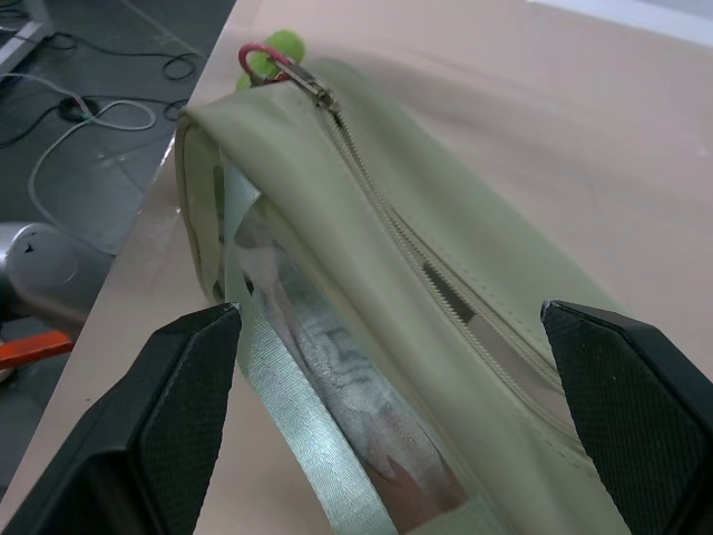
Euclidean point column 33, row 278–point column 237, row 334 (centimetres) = 40
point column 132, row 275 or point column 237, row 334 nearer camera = point column 237, row 334
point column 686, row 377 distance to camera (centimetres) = 7
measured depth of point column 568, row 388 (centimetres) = 9
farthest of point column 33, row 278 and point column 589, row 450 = point column 33, row 278
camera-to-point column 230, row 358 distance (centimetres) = 9
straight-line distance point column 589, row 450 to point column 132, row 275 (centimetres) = 26
